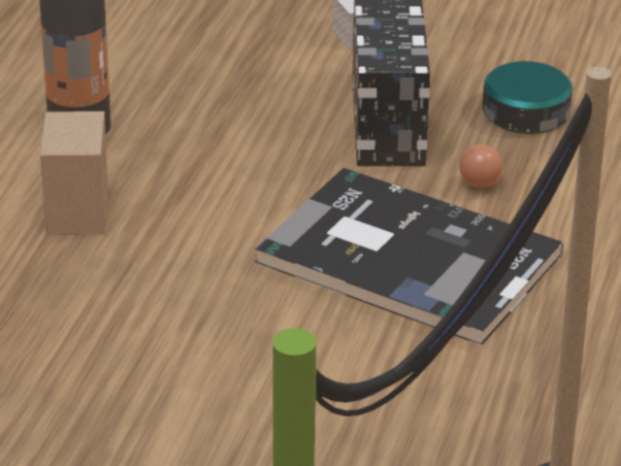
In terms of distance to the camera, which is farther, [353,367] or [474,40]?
[474,40]

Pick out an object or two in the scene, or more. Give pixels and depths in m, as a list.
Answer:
- ball (480,166): 2.013 m
- box (74,173): 1.935 m

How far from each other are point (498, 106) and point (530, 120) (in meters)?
0.03

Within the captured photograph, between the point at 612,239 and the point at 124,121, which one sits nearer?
the point at 612,239

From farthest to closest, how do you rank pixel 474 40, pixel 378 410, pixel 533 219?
pixel 474 40
pixel 378 410
pixel 533 219

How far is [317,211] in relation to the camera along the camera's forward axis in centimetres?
198.0

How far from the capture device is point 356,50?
2.07 meters

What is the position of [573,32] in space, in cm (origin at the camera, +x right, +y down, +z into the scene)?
(26.9, -20.5, 227.5)

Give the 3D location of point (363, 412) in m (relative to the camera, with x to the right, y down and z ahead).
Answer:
(0.036, 0.122, 1.517)

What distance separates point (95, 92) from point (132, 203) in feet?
0.41

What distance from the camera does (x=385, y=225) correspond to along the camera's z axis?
196.2 cm

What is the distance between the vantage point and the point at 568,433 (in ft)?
5.33

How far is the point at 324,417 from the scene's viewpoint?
1.77m

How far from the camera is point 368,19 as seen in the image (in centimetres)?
208.6

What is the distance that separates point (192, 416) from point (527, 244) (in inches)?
14.09

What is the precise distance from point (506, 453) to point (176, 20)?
2.416 ft

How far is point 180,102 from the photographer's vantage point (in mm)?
2157

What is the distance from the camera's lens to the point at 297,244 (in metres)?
1.94
